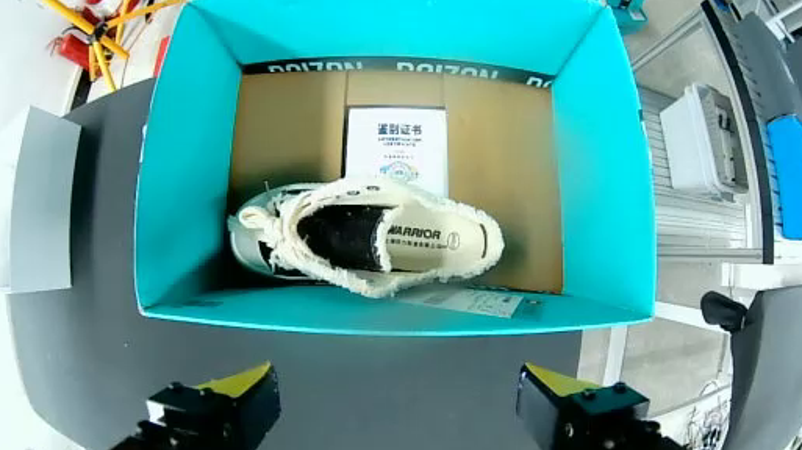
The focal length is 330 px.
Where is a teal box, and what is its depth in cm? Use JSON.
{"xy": [571, 55], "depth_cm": 28.2}
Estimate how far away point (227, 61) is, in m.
0.290
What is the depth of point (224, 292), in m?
0.293
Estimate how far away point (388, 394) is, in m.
0.351
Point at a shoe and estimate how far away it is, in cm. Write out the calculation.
Location: (372, 236)
Opposite edges: (365, 178), (365, 294)
Apparent size = 294 - 178 = 116 px
Real size ≈ 8.9 cm
Depth = focal length · real size / apparent size = 330 · 8.9 / 116 = 25.3 cm
